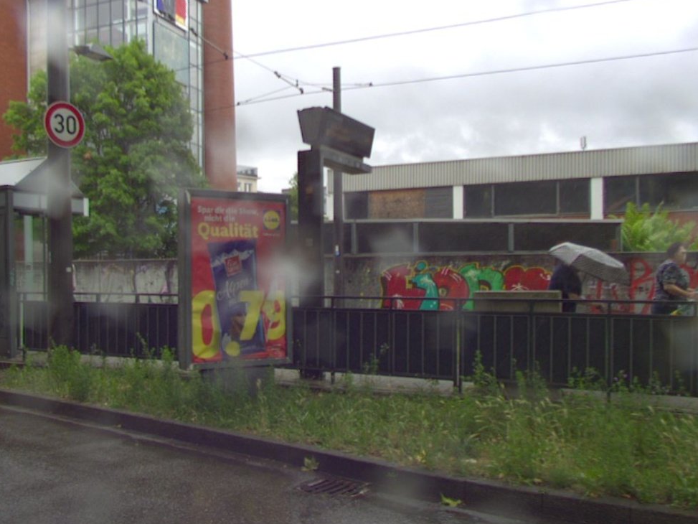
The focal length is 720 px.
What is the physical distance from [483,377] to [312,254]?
92.0 inches

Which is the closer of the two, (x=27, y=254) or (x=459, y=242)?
(x=27, y=254)

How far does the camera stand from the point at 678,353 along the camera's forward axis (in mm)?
7065

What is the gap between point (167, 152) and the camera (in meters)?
32.0

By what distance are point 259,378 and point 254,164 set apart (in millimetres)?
2255

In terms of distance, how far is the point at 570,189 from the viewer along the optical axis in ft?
76.2

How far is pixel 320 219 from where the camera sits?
8.43 metres

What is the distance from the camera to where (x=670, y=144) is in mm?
22404

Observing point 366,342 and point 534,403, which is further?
point 366,342

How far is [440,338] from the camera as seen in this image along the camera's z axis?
7.81 m

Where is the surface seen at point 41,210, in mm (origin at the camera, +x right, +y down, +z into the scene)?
(-4850, -802, 10760)

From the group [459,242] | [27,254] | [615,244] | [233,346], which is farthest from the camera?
[615,244]

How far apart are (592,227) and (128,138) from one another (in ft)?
67.6

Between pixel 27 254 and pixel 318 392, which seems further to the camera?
pixel 27 254

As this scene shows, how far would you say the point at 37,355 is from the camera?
34.4 ft

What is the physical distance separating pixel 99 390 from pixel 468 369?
4.06m

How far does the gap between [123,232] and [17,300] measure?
22600mm

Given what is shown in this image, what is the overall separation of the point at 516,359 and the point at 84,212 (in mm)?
7669

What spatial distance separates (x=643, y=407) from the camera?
590 cm

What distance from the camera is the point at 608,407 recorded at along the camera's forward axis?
658cm

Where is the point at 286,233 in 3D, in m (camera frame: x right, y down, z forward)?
(-0.71, -0.30, 7.99)

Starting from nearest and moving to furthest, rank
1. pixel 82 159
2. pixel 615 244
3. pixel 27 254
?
pixel 27 254
pixel 615 244
pixel 82 159

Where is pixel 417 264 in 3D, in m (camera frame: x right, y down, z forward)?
(1.59, 0.06, 17.75)
